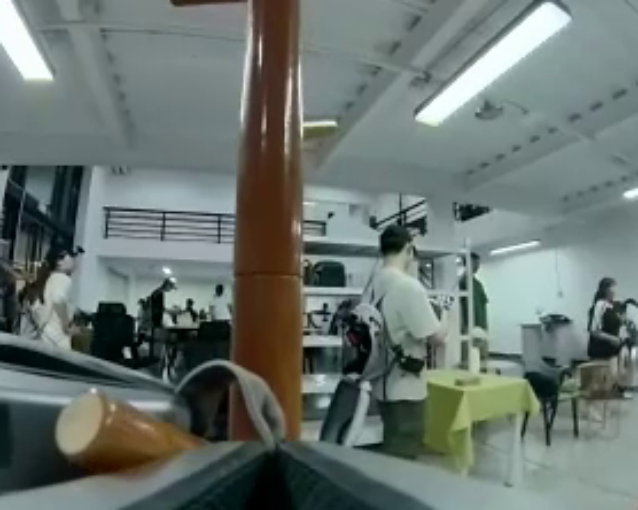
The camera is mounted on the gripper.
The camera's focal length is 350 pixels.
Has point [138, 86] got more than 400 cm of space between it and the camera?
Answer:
no
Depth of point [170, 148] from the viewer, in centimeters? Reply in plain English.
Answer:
Point [170, 148] is at a depth of 295.5 cm.
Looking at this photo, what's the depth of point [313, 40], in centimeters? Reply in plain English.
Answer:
From where the picture was taken, point [313, 40] is about 193.0 cm away.
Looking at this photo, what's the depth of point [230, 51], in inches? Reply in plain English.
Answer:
From the lens, point [230, 51] is about 78.3 in away.
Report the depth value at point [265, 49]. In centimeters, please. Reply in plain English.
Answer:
The depth of point [265, 49] is 16.1 cm.
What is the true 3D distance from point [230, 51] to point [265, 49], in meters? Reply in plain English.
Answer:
From point [230, 51] to point [265, 49] it is 2.242 m.
